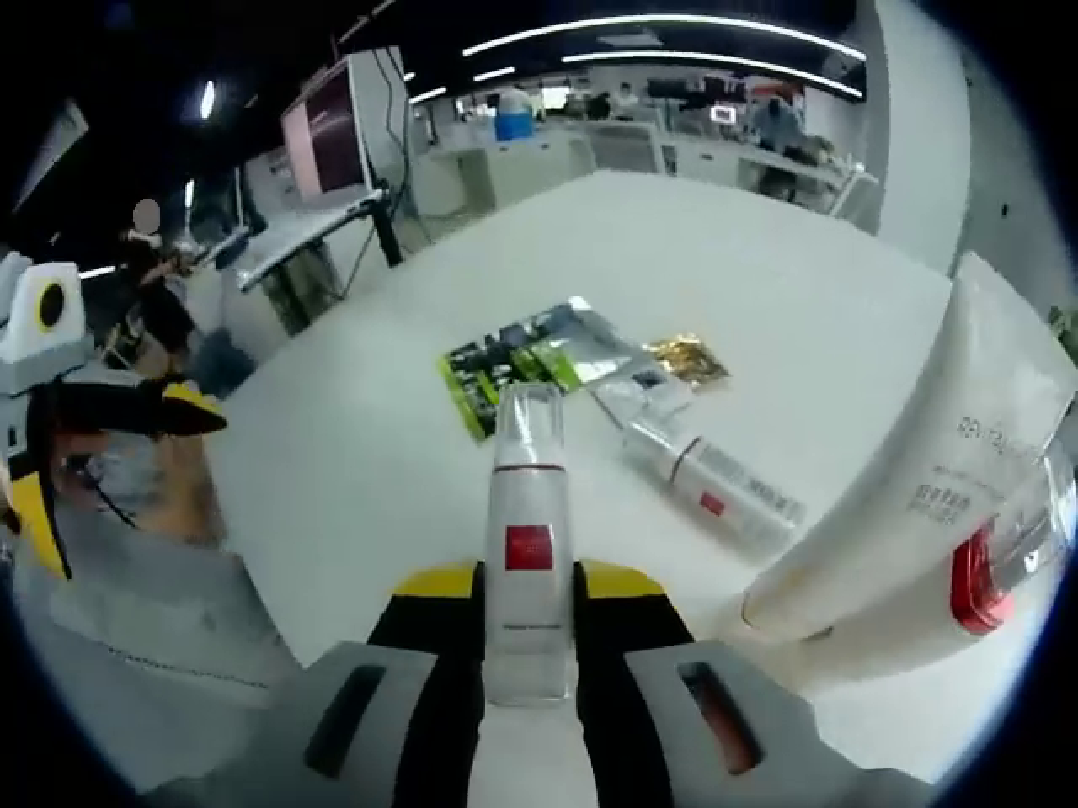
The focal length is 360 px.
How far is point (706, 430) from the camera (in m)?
0.231
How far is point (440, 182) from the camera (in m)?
2.978
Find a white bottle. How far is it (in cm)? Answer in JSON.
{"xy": [529, 539], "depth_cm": 11.0}
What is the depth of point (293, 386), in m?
0.350
